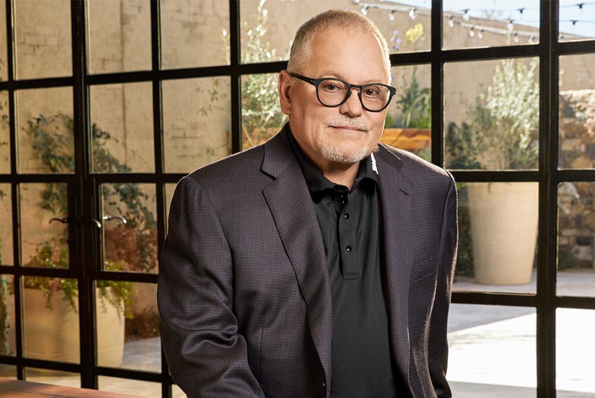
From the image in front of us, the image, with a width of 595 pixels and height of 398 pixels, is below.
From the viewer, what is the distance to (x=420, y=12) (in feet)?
10.4

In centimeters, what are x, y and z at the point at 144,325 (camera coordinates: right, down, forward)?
(-77, 63, 398)

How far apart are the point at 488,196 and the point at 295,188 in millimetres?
1490

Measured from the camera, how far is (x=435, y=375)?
2037 millimetres

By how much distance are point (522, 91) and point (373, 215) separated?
139 centimetres

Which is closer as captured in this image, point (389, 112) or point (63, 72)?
point (389, 112)

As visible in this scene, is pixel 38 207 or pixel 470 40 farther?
pixel 38 207

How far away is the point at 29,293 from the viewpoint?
4336 millimetres

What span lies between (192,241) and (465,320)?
5.66 feet

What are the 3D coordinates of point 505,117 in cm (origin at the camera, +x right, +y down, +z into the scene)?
(80, -32, 307)

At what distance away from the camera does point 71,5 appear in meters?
4.04

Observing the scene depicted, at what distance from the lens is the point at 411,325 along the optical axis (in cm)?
188

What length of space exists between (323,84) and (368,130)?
0.48 feet

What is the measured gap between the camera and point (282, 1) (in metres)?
3.47

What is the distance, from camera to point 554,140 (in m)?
2.96

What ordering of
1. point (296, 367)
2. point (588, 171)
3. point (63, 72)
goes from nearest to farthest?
point (296, 367) < point (588, 171) < point (63, 72)

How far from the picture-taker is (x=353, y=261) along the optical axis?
1.79 meters

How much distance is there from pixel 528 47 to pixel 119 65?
6.50ft

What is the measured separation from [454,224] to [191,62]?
205cm

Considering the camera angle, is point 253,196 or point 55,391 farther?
point 55,391

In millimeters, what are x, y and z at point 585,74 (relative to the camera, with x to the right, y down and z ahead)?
(1049, -451, 2889)

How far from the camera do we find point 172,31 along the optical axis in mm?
3758

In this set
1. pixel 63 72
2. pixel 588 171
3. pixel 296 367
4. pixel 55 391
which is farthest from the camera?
pixel 63 72
